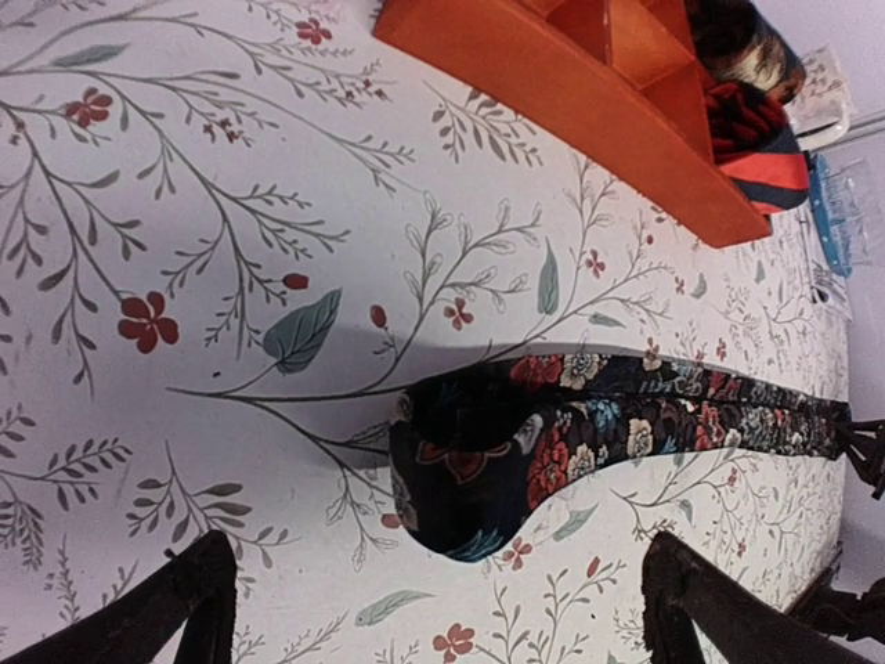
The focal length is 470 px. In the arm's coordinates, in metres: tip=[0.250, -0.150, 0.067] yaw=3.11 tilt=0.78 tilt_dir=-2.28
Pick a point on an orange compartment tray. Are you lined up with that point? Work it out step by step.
Orange compartment tray: pixel (603, 72)
Going straight down, the gripper lands at: (340, 505)
Offset right in the picture ≈ 0.087 m
Offset up in the picture ≈ 0.166 m
Picture right, in the arm's axes = (cos(yaw), sin(yaw)) = (cos(3.11), sin(3.11)) = (-1.000, 0.032)
Picture up, in the arm's axes = (-sin(yaw), cos(yaw)) = (-0.032, -1.000)
Move = offset right × picture right + offset up × picture up = 0.087 × (-1.000, 0.032) + 0.166 × (-0.032, -1.000) = (-0.092, -0.163) m
Goal = tip + move = (0.250, -0.150) + (-0.092, -0.163) = (0.158, -0.313) m
Distance to move = √((-0.092)² + (-0.163)²) = 0.187 m
Lined up (within 0.02 m)? 0.187 ≥ 0.02, so no
